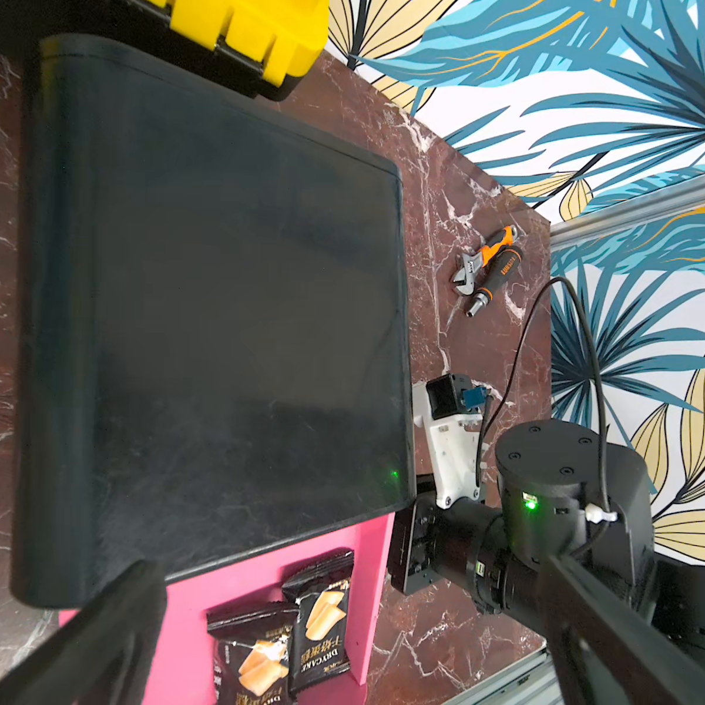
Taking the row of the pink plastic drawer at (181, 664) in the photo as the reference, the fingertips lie above it.
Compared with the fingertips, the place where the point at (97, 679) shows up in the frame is lower.
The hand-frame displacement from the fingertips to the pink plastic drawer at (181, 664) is 9.3 centimeters to the left, 15.6 centimeters down and 5.9 centimeters forward.
